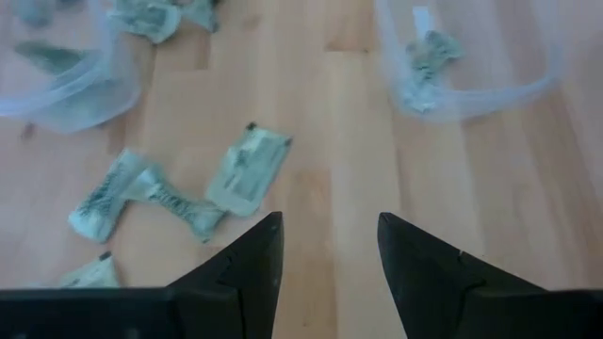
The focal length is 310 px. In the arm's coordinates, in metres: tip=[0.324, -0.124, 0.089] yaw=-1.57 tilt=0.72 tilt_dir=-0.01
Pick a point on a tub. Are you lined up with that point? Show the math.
Tub: at (490, 76)
Going straight down, the gripper lands at: (319, 252)
Offset right in the image ≈ 0.125 m
Offset up in the image ≈ 0.121 m
Image right, in the arm's axes = (cos(yaw), sin(yaw)) = (cos(-1.57), sin(-1.57)) = (0.001, -1.000)
Image up, in the arm's axes = (-sin(yaw), cos(yaw)) = (1.000, 0.001)
Move = offset right · image right + offset up · image up = 0.125 · (0.001, -1.000) + 0.121 · (1.000, 0.001) = (0.121, -0.125) m
Target = tip + move = (0.324, -0.124) + (0.121, -0.125) = (0.445, -0.249) m
Distance to move = √(0.121² + (-0.125)²) = 0.174 m
Lined up (within 0.02 m)? 0.174 ≥ 0.02, so no
